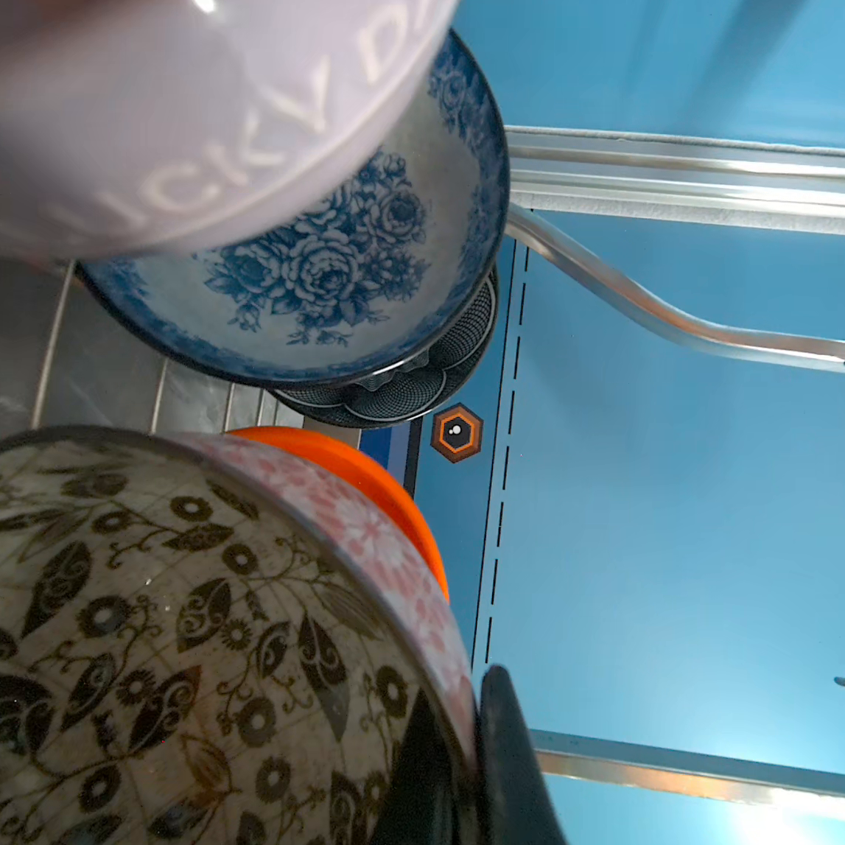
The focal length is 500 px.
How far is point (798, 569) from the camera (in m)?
0.40
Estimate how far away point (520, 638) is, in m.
0.41
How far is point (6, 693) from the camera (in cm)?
10.7
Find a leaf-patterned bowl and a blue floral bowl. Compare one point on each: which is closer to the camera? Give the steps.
Leaf-patterned bowl: pixel (172, 630), depth ≈ 12.2 cm
Blue floral bowl: pixel (315, 304), depth ≈ 17.3 cm
Comparison: 12.2 < 17.3
Closer to the camera: leaf-patterned bowl
